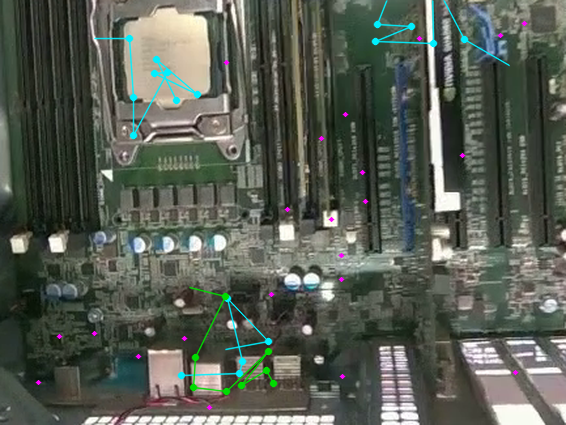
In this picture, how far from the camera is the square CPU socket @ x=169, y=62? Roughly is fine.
About 25 cm.
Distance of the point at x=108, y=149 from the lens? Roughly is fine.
About 27 cm.
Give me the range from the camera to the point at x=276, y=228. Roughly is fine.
About 25 cm.
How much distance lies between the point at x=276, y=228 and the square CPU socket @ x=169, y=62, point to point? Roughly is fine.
About 10 cm.
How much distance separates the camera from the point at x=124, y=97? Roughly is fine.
About 26 cm.
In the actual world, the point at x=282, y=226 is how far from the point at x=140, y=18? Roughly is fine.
About 13 cm.
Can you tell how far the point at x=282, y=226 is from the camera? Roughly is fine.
About 24 cm.
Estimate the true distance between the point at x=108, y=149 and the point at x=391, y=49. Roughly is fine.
About 15 cm.
